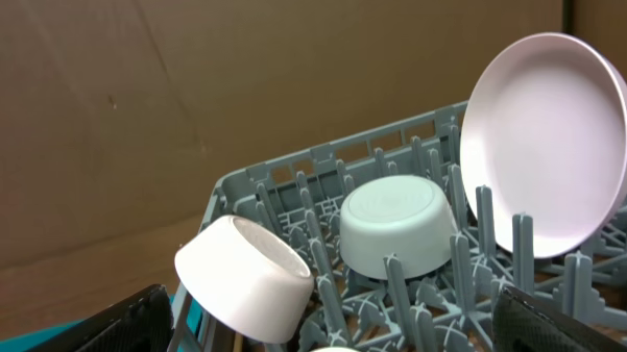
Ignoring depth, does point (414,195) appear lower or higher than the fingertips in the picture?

In the picture, point (414,195) appears higher than the fingertips.

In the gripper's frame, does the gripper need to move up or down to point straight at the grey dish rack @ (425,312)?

In gripper coordinates, the vertical direction toward the grey dish rack @ (425,312) is down.

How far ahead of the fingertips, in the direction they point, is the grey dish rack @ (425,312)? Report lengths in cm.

The grey dish rack @ (425,312) lies ahead of the gripper tips, along the gripper axis, by 7.5 centimeters.

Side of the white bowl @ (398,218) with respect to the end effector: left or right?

To line up with the white bowl @ (398,218), the gripper must shift right.

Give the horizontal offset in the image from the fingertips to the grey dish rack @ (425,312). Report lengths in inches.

Measured sideways from the fingers, the position of the grey dish rack @ (425,312) is 2.1 inches to the right.

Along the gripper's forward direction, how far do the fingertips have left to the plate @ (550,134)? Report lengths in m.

Along where the gripper points, the separation between its tips and the plate @ (550,134) is 0.208 meters.

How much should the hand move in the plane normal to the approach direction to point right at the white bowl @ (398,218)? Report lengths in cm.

To line the gripper up with the white bowl @ (398,218) in its own frame, it should move 5.5 centimeters to the right and 7.5 centimeters down.

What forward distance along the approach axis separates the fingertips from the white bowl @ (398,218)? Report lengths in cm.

Along the tool axis, the white bowl @ (398,218) sits beyond the tool tip by 17.2 centimeters.

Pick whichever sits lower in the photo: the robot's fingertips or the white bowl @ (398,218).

The robot's fingertips are lower in the photo.

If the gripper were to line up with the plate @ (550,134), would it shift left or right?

Aligning the TCP with the plate @ (550,134) requires a shift to the right.

